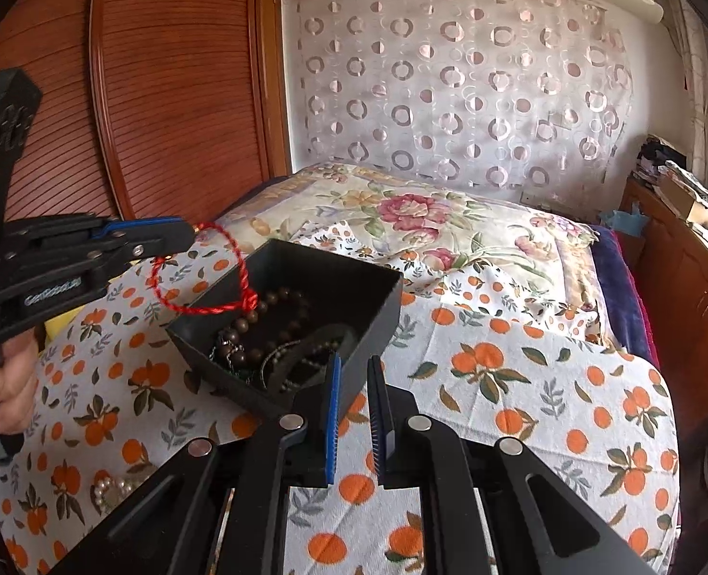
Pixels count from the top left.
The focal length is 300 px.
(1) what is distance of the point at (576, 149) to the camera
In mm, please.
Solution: 1310 mm.
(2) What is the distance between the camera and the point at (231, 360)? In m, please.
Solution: Looks like 0.211 m.
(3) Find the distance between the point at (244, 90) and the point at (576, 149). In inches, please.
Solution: Just about 73.8 in.
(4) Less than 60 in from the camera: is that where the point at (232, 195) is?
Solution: Yes
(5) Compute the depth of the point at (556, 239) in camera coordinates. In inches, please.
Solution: 35.2 in from the camera.
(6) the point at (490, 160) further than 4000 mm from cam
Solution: No
